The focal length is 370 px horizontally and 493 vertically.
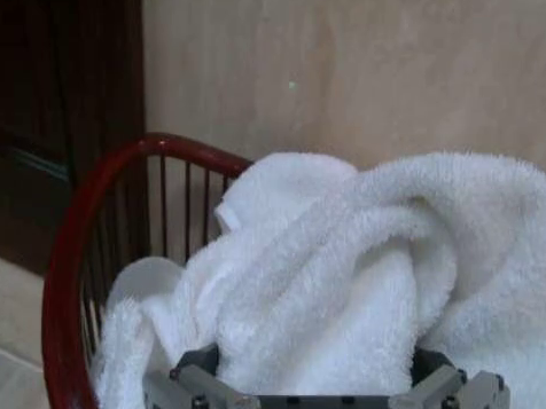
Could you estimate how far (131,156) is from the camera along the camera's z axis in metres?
0.28

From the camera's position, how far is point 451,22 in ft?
0.81

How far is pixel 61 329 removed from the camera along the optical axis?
17.9 cm

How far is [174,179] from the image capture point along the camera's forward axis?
1.025 feet

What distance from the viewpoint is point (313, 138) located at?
0.31 m

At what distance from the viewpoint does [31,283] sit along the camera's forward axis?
0.68 metres

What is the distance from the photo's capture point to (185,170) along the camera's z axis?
311 millimetres

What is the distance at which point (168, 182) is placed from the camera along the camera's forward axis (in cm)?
31.7
